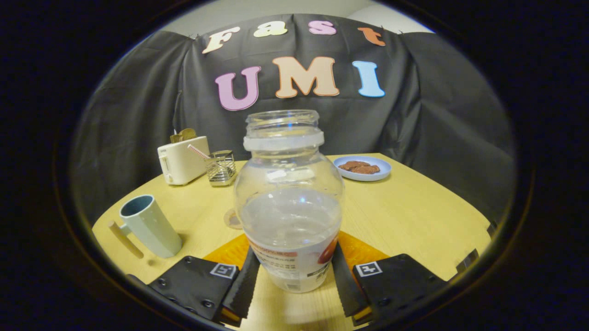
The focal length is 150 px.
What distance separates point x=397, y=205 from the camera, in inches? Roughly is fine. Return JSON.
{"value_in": 10}
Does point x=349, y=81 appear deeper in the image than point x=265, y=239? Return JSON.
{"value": true}
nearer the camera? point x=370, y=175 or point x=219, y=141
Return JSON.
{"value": "point x=370, y=175"}
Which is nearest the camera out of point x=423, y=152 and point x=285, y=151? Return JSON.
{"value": "point x=285, y=151"}
